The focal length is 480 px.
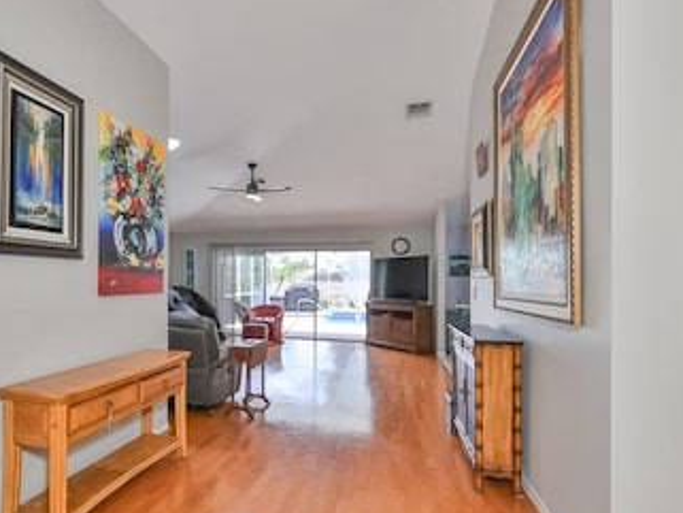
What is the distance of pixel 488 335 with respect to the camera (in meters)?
3.21

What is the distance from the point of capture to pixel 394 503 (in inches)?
102

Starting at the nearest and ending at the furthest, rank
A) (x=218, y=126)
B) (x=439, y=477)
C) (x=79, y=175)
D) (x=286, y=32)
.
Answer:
(x=79, y=175)
(x=439, y=477)
(x=286, y=32)
(x=218, y=126)

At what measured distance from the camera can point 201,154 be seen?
546 cm

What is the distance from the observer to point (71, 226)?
7.86 feet

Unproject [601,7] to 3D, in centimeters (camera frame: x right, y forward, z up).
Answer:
(90, 196, 89)

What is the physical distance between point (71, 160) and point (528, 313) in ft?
8.49

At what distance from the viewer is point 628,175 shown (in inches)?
73.2

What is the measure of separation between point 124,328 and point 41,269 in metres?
0.83

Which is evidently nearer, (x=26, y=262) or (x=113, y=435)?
(x=26, y=262)

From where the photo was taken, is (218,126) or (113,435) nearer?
(113,435)

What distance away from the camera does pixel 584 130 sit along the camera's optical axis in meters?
2.10

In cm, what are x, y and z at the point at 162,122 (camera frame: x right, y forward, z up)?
(-134, 339, 97)

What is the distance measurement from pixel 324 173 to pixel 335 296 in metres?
3.88

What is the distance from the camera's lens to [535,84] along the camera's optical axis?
260 centimetres

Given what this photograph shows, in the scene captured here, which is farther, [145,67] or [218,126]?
[218,126]

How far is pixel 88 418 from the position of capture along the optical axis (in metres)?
2.03

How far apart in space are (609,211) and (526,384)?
4.52 ft

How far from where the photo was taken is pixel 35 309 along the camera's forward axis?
216 cm

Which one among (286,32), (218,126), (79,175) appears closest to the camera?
(79,175)

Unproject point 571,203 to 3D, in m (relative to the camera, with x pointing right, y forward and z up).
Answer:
(0.88, 2.11, 0.20)

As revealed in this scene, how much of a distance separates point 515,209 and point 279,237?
7.62 meters

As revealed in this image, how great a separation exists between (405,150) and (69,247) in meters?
5.02
